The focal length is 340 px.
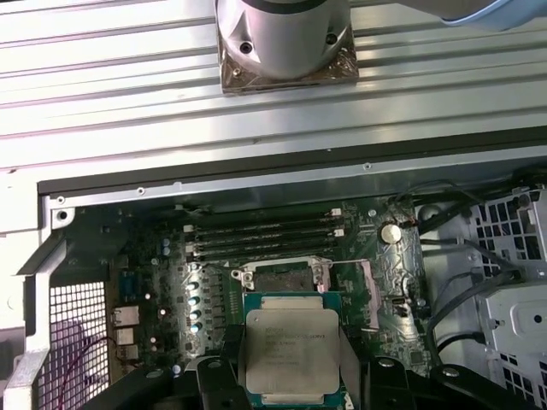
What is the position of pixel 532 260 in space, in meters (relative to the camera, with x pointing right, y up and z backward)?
(0.215, -0.043, -0.276)

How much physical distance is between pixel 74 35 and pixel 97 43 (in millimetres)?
29

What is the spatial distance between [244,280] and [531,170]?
0.27m

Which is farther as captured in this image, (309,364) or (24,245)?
(24,245)

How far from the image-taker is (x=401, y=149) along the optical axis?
20.4cm

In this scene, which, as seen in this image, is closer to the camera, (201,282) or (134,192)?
(134,192)

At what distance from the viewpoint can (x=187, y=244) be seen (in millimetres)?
331

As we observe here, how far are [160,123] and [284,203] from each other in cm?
17.6

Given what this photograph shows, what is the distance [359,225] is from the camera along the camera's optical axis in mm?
348

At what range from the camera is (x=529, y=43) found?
38.3cm

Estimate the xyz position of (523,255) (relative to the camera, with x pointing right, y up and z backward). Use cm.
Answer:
(21.5, -4.0, -28.6)

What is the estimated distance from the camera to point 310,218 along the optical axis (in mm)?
347

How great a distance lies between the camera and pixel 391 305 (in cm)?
33.6

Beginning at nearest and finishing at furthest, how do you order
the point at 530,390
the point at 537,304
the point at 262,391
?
1. the point at 262,391
2. the point at 537,304
3. the point at 530,390

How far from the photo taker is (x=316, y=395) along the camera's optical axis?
0.508ft

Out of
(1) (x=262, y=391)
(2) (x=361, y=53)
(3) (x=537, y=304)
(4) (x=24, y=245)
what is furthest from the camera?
(2) (x=361, y=53)

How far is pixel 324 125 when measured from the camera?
383 mm

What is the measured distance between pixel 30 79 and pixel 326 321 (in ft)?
1.44

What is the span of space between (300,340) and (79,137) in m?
0.36

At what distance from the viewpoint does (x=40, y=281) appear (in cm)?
21.5

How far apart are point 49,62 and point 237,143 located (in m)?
0.24

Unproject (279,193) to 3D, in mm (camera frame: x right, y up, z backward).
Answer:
(7, 13, -290)

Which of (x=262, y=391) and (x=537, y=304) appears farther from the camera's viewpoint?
(x=537, y=304)
